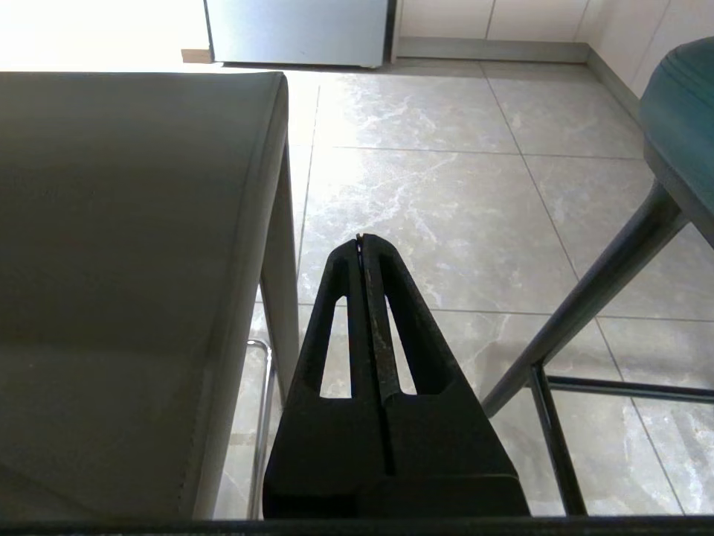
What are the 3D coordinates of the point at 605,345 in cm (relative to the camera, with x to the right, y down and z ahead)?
(48.5, 15.2, 97.4)

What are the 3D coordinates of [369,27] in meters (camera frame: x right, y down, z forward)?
(0.038, -0.830, 1.663)

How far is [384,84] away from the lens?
1712 millimetres

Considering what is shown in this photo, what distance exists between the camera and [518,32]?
179.4 cm

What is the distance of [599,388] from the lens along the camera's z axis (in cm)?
74.2

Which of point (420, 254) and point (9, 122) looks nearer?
point (9, 122)

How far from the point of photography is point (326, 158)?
1363 mm

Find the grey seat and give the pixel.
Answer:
(53,222)

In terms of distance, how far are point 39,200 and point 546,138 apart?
151.5 cm

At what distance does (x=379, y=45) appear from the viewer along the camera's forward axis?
5.588 feet

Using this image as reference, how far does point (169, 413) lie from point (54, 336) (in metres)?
0.069

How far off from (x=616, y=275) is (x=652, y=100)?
192mm

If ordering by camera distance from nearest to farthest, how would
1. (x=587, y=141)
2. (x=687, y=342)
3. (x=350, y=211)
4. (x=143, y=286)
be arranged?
(x=143, y=286) → (x=687, y=342) → (x=350, y=211) → (x=587, y=141)

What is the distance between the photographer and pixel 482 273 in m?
1.086

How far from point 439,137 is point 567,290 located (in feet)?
2.121

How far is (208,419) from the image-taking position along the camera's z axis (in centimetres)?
18.2

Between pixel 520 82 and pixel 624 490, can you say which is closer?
pixel 624 490

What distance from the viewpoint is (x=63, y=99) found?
32.4 centimetres
